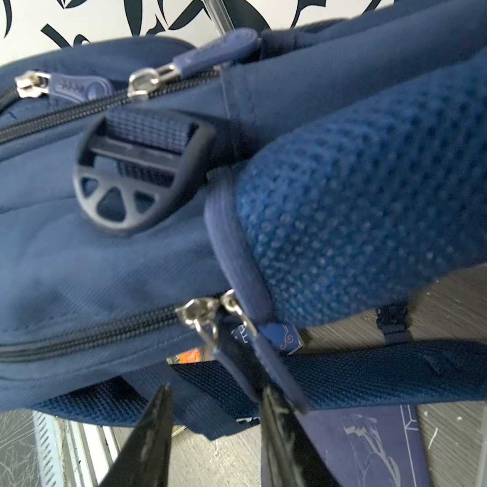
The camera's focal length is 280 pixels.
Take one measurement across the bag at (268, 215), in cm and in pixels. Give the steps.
Real size ~ 13.0 cm
Edge pixels: (241, 29), (296, 406)
Apparent size = sqrt((296 - 241)**2 + (406 - 29)**2) = 381 px
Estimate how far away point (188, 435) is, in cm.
32.4
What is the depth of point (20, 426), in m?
0.47
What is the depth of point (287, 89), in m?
0.09
